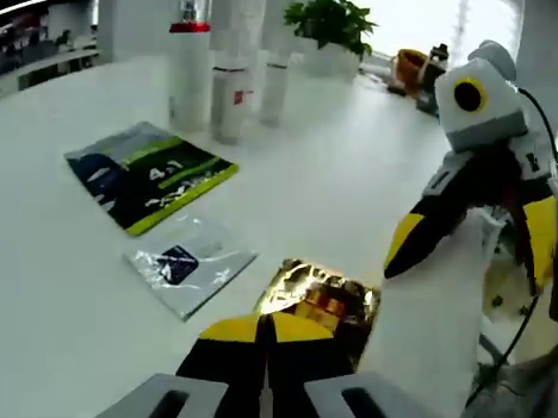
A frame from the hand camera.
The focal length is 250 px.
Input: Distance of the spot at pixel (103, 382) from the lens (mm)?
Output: 76 mm or so.
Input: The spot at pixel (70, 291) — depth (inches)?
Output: It's roughly 4.1 in from the lens.
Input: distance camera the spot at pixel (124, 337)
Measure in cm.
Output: The camera is 9.8 cm from the spot at pixel (124, 337).
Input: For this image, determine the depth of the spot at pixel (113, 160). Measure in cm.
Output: The spot at pixel (113, 160) sits about 20.5 cm away.
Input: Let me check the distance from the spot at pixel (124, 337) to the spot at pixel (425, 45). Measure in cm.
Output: I get 241.2 cm.
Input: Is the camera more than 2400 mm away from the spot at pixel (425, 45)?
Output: No.
